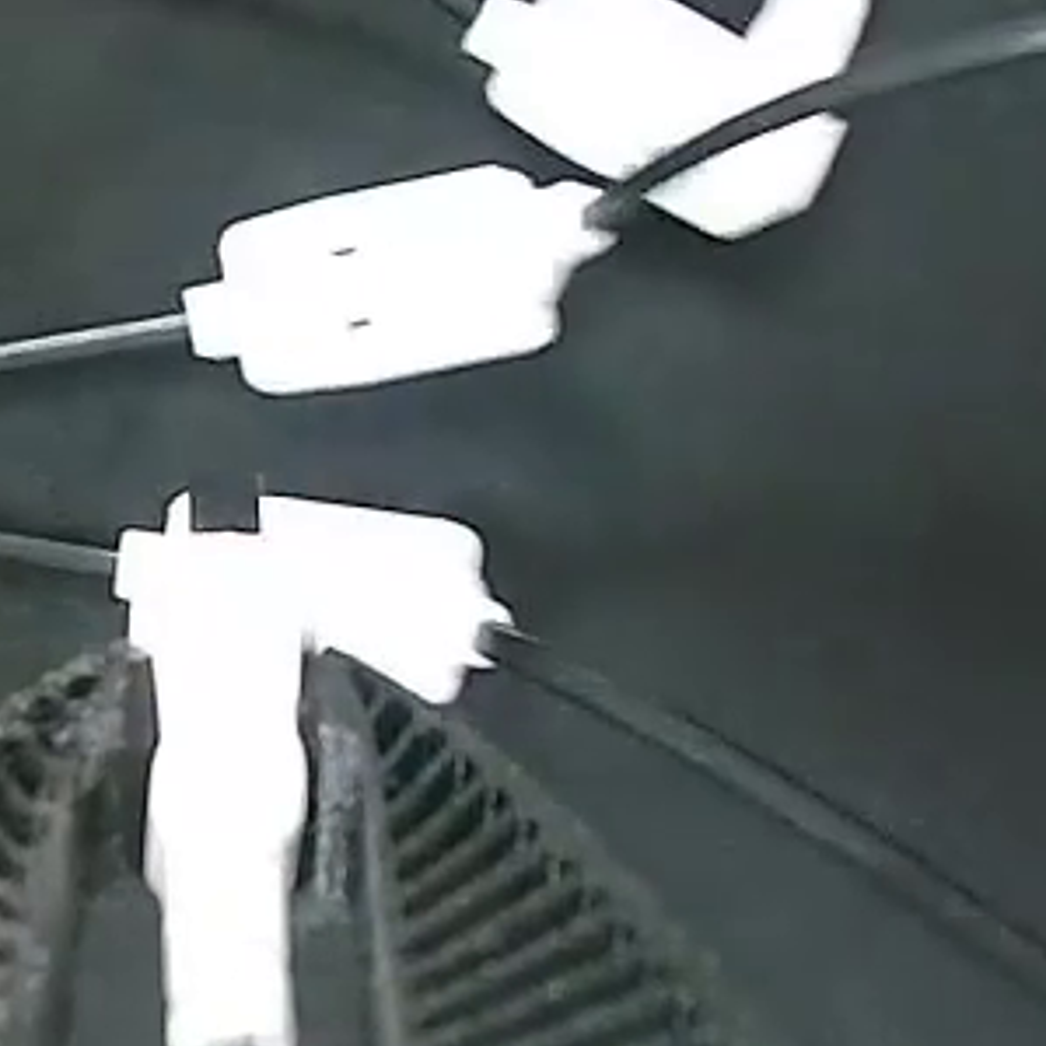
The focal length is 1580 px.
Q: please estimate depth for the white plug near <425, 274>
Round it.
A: 10in
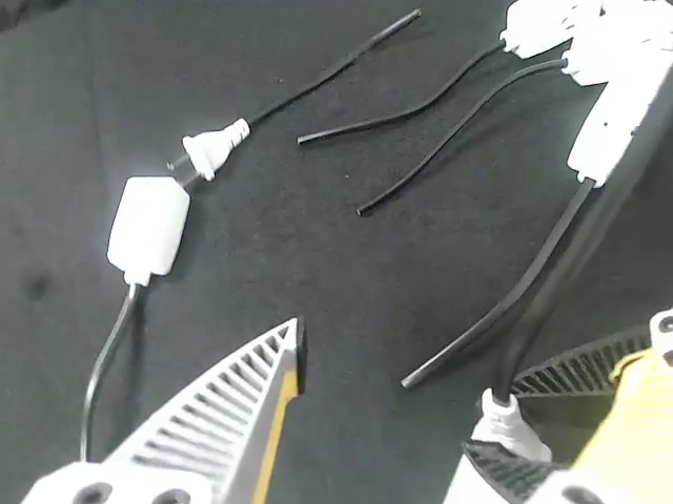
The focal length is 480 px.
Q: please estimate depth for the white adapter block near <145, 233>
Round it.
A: 10in
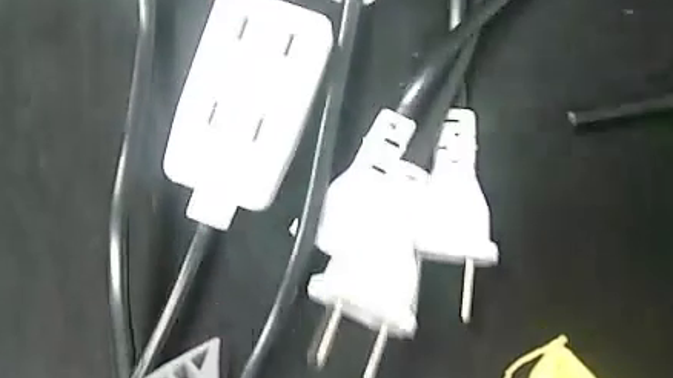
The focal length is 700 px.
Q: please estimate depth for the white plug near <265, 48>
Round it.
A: 7in
